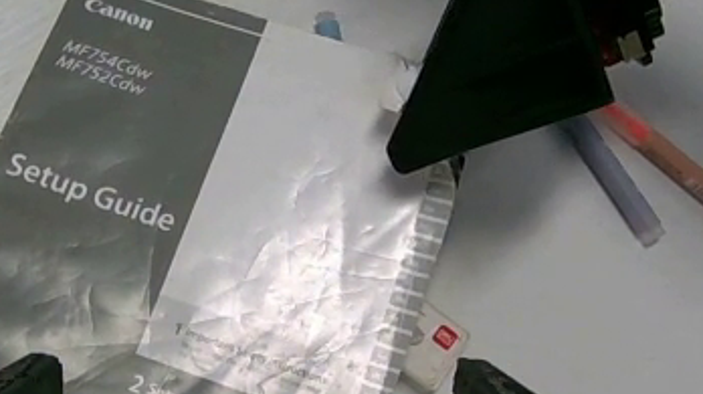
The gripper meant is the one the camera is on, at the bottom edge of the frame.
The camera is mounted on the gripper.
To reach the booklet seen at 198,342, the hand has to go left.
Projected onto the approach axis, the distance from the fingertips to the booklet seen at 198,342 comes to 3.7 inches.
